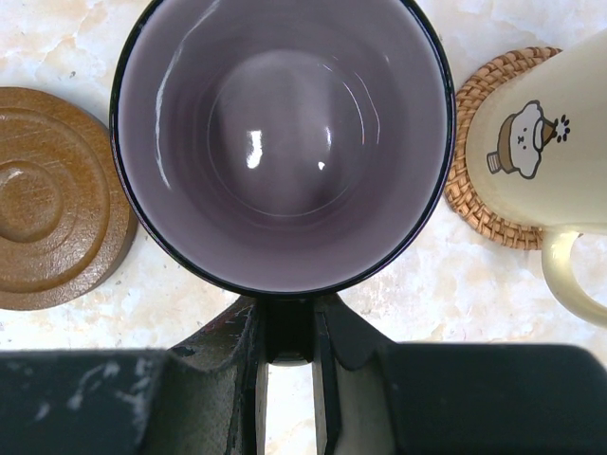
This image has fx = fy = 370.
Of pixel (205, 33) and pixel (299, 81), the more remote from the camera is pixel (299, 81).
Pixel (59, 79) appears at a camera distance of 19 centimetres.
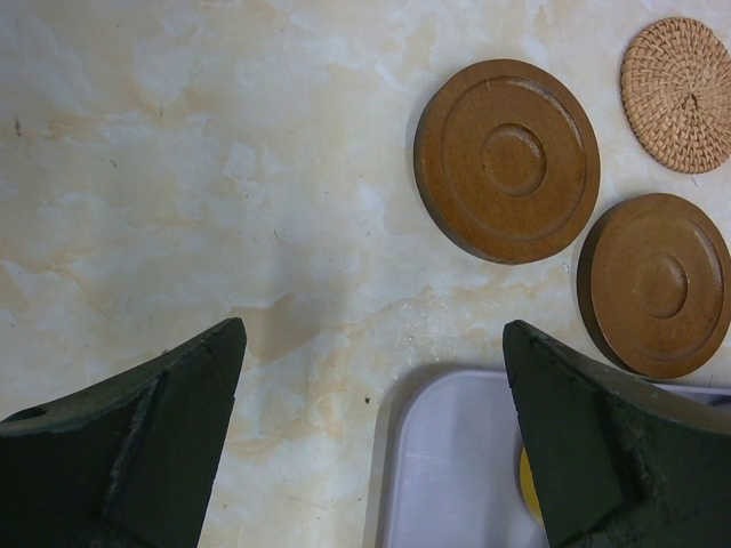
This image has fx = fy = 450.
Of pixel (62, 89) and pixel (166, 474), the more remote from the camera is pixel (62, 89).
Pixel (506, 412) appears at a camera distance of 24 centimetres.
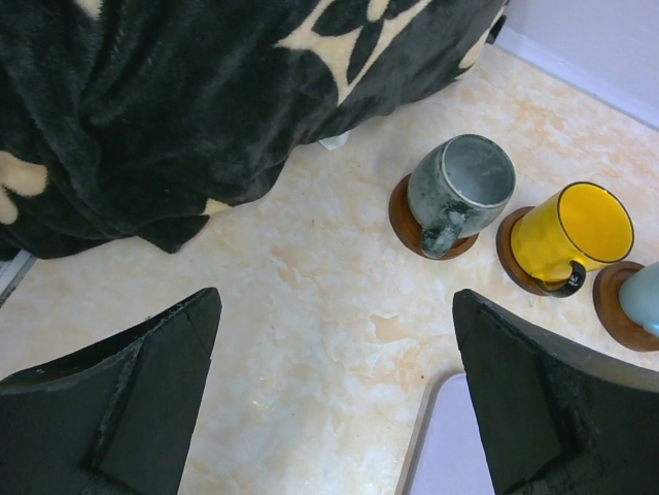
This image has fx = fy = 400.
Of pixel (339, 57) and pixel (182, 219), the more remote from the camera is pixel (182, 219).
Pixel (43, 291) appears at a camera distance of 35 centimetres.
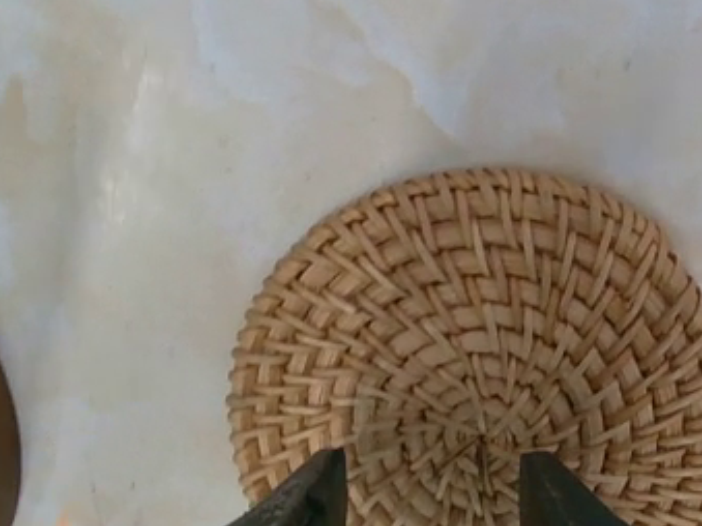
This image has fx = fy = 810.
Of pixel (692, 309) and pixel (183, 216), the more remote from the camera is pixel (183, 216).
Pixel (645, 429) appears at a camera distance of 14 centimetres.
